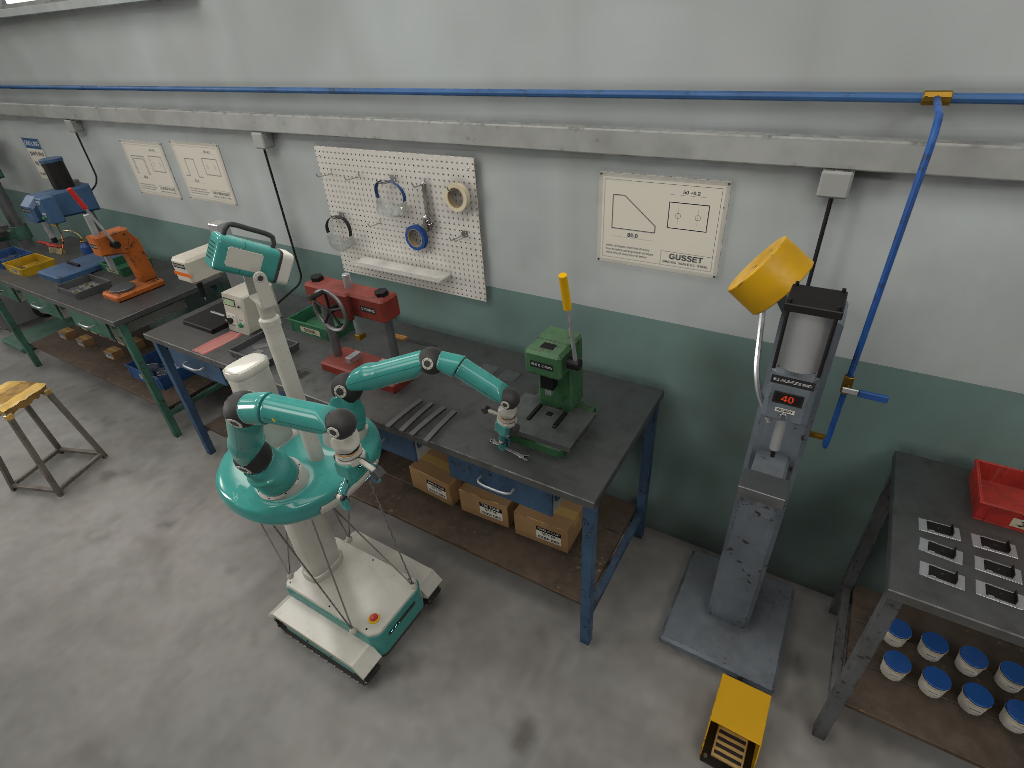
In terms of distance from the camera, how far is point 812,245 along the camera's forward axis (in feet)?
5.60

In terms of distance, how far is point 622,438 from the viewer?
2.00 m

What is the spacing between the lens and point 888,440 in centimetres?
189.4

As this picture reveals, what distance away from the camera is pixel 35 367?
14.557 feet

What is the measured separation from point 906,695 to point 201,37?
394.4 cm

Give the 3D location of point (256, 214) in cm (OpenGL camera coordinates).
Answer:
(-143.3, 95.1, -307.7)

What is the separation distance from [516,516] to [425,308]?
3.664 feet

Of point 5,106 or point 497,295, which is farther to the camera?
point 5,106

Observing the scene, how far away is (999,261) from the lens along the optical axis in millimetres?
1490

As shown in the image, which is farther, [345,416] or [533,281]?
[533,281]

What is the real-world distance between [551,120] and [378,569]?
6.284 ft

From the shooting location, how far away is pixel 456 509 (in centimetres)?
263.6

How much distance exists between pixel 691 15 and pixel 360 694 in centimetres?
258.4

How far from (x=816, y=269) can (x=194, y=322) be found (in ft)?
9.55

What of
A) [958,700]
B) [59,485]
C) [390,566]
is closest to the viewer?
[958,700]

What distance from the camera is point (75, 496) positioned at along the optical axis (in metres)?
3.16

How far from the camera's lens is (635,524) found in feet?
8.28

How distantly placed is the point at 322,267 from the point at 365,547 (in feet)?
4.98

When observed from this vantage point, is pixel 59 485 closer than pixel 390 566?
No

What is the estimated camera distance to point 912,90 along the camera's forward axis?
1.40 meters

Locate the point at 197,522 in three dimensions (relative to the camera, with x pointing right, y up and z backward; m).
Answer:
(-1.686, -0.742, -2.940)

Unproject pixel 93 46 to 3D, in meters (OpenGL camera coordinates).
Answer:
(-2.333, 1.881, -3.057)

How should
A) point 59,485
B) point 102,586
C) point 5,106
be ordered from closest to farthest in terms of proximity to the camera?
1. point 102,586
2. point 59,485
3. point 5,106
